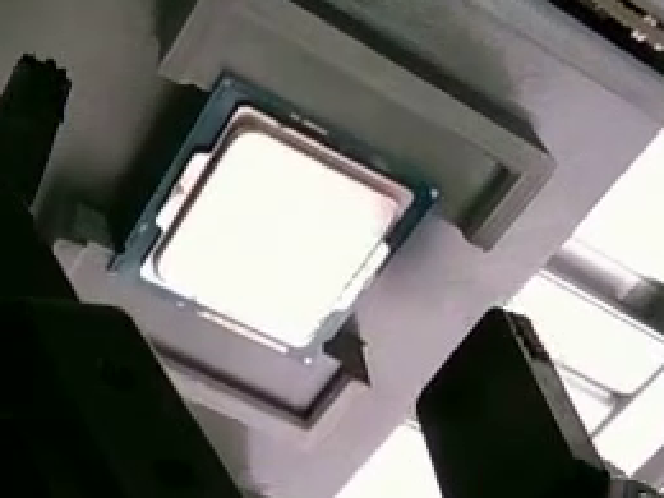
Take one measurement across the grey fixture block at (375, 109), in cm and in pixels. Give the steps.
Physical size ≈ 5.8 cm
Edge pixels: (190, 10), (534, 195)
Apparent size = sqrt((534 - 190)^2 + (195 - 10)^2) = 391 px
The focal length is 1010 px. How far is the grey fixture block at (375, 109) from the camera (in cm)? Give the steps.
Distance = focal length * physical size / apparent size = 1010 * 5.8 / 391 = 15.0 cm
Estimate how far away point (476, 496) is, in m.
0.135
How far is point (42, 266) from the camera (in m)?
0.105
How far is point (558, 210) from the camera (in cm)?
16.4
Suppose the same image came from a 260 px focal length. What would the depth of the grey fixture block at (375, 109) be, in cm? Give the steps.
Distance = focal length * physical size / apparent size = 260 * 5.8 / 391 = 3.9 cm
